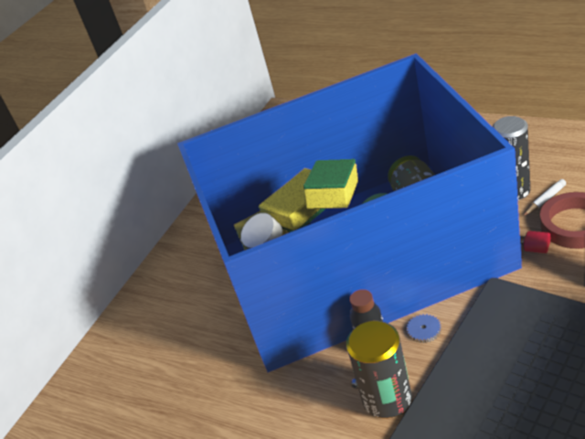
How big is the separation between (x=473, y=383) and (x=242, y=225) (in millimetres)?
412

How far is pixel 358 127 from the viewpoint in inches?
51.40

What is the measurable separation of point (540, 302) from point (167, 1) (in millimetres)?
772

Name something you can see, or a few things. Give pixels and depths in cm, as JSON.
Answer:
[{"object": "sponge", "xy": [330, 184], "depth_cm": 108.4}, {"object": "cylinder", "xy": [260, 230], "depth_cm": 113.5}, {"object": "can", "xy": [379, 369], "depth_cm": 96.8}, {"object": "plug", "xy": [536, 241], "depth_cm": 118.1}]

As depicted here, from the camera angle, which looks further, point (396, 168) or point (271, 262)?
point (396, 168)

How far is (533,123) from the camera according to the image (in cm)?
142.7

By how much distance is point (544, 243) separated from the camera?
3.855 feet

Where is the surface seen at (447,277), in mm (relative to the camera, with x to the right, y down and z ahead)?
(219, 82, 1139)

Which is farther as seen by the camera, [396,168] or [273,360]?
[396,168]

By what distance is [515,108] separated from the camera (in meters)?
2.805

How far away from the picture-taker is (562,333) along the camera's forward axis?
1059 millimetres

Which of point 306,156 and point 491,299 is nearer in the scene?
point 491,299

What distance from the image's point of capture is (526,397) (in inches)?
39.33

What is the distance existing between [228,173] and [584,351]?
58.9 centimetres

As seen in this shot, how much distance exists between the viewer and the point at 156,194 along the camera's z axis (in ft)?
4.573

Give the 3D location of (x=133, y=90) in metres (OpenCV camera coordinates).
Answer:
(-0.257, -0.209, 1.304)

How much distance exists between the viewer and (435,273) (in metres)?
1.126

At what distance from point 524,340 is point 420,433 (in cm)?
19.4
